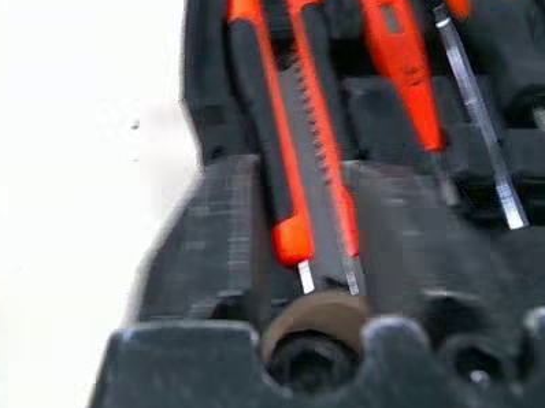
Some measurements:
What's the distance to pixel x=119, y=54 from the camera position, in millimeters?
209mm
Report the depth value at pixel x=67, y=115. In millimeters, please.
193mm
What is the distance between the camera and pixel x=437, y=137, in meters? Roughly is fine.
0.18m
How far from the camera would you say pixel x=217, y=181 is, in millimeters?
85mm
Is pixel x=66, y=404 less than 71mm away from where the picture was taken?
No
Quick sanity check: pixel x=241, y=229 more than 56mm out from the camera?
Yes
